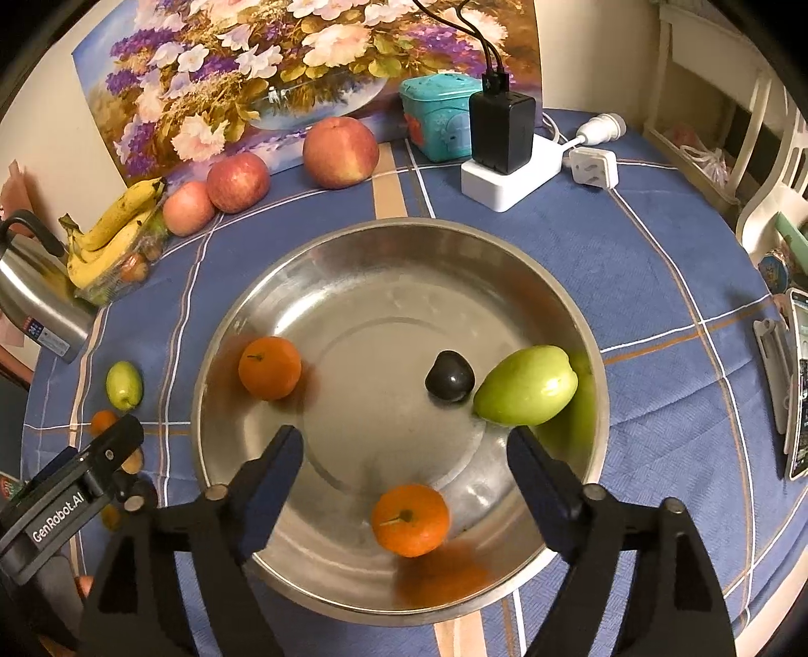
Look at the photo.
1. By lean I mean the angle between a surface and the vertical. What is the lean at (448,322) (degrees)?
roughly 84°
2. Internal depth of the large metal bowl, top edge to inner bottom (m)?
roughly 0.030 meters
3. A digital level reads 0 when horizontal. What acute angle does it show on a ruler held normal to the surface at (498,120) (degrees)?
roughly 1°
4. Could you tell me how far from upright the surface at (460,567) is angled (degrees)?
roughly 36°
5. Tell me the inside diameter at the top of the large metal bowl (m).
roughly 0.220 meters
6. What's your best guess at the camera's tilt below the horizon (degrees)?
roughly 59°
